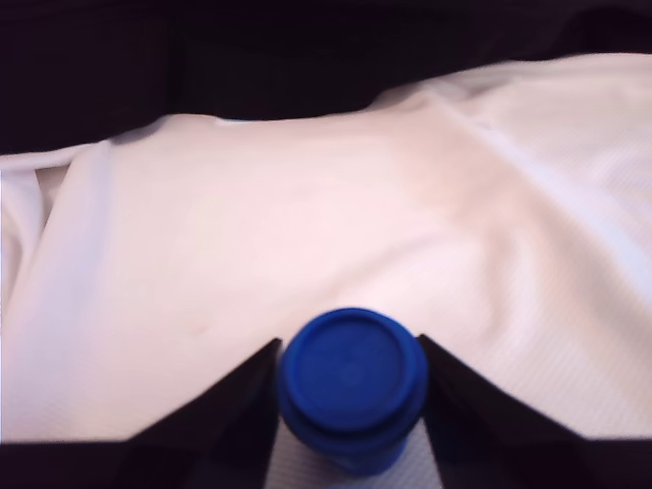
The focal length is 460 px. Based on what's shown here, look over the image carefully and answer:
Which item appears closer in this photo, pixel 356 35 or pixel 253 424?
pixel 253 424

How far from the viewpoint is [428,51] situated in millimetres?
232

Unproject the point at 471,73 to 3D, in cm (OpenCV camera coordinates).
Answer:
(7.7, -9.2, 25.3)

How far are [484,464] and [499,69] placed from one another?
0.751 ft

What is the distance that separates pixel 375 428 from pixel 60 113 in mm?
203

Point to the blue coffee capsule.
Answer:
[352,386]

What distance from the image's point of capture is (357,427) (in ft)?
0.291

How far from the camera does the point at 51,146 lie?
8.47 inches

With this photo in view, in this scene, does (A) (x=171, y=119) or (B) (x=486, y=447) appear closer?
(B) (x=486, y=447)

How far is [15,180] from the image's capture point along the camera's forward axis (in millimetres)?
199

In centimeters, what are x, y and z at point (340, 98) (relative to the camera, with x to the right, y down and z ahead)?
(0.6, -7.4, 23.6)

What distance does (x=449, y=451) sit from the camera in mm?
100

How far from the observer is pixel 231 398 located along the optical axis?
9.5cm

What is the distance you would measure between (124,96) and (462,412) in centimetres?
20.4

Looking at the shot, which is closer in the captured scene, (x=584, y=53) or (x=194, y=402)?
(x=194, y=402)

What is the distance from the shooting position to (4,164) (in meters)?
0.202

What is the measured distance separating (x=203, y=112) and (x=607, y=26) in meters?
0.231

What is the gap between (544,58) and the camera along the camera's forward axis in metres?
0.258
